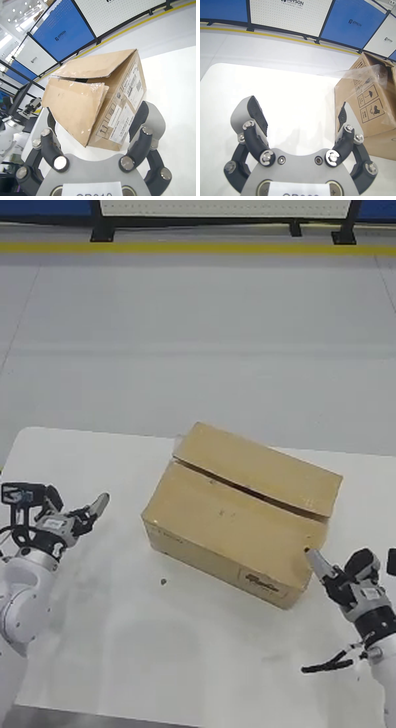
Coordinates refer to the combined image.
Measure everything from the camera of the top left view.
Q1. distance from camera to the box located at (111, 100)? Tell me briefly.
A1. Roughly 179 millimeters.

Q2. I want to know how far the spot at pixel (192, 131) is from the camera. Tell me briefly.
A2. Close to 204 millimeters.

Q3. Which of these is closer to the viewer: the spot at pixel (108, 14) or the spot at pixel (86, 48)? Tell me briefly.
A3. The spot at pixel (108, 14), I think.

